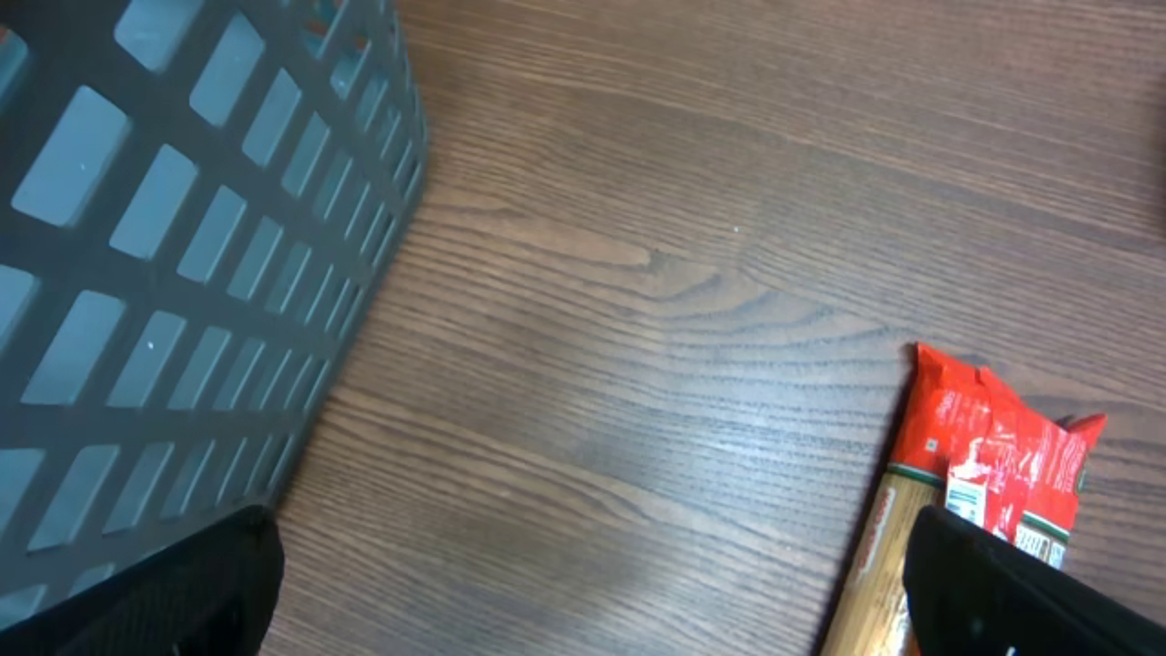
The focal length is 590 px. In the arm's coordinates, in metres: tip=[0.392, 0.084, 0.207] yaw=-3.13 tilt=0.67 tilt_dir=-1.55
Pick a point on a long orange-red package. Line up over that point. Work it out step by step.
Long orange-red package: pixel (981, 449)
Where the gripper would land: (585, 483)
Offset right in the image ≈ 0.181 m
Offset up in the image ≈ 0.019 m
Image right, in the arm's axes = (cos(yaw), sin(yaw)) = (cos(-3.13), sin(-3.13)) = (-1.000, -0.012)
Image up, in the arm's axes = (-sin(yaw), cos(yaw)) = (0.012, -1.000)
Move = offset right × image right + offset up × image up = 0.181 × (-1.000, -0.012) + 0.019 × (0.012, -1.000) = (-0.181, -0.021) m
Goal = tip + move = (0.392, 0.084) + (-0.181, -0.021) = (0.211, 0.063) m
Distance to move = √((-0.181)² + (-0.021)²) = 0.182 m
Lined up already (within 0.02 m)? 0.182 ≥ 0.02, so no
